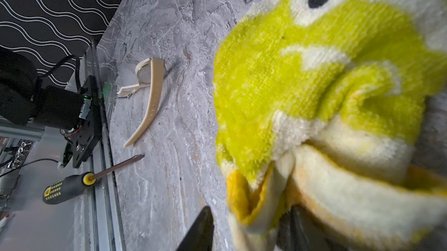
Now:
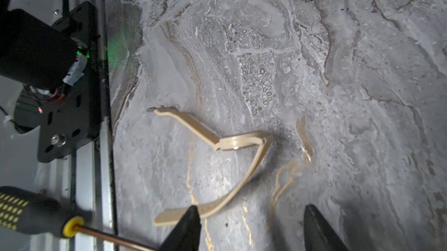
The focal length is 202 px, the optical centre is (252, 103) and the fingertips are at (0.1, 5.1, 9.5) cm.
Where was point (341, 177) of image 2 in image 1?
[202, 58]
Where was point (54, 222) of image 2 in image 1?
[78, 180]
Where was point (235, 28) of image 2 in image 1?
[155, 32]
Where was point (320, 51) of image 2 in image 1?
[190, 10]
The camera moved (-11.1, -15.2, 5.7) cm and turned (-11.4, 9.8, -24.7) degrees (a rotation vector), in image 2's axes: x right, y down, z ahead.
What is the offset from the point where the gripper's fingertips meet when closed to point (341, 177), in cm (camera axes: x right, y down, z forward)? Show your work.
Match in image 1: (202, 58)
Lens distortion: small
Corrected for the turn = (202, 58) rotated by (11.4, -9.8, 24.7) degrees = (195, -17)
Parallax in y = -17 - 177 = -194 px
Pixels from centre = -17 - 103 = -120 px
Depth = (focal length · move down - pixels from centre · move ahead) / parallax = (202 · (-15.2) - (-120) · 5.7) / (-194) = (-3070.4 - (-684)) / (-194) = -2386.4 / (-194) = 12.3 cm
Right of the camera ≈ 5.5 cm
Down from the camera ≈ 4.2 cm
From the fingertips = (right, down, depth) - fingertips = (5.5, 4.2, 12.3) - (0.1, 5.1, 9.5) = (5.4, -0.9, 2.8) cm
Would the fingertips close on that exact spot? no
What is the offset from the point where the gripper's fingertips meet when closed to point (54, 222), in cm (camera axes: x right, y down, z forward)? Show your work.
Match in image 1: (78, 180)
Lens distortion: small
Corrected for the turn = (78, 180) rotated by (11.4, -9.8, 24.7) degrees = (0, 48)
Parallax in y = 48 - 222 = -174 px
Pixels from centre = 48 - 103 = -55 px
Depth = (focal length · move down - pixels from centre · move ahead) / parallax = (202 · (-15.2) - (-55) · 5.7) / (-174) = (-3070.4 - (-313.5)) / (-174) = -2756.9 / (-174) = 15.8 cm
Right of the camera ≈ -15.4 cm
Down from the camera ≈ 8.7 cm
From the fingertips = (right, down, depth) - fingertips = (-15.4, 8.7, 15.8) - (0.1, 5.1, 9.5) = (-15.5, 3.6, 6.3) cm
Would the fingertips close on that exact spot? no
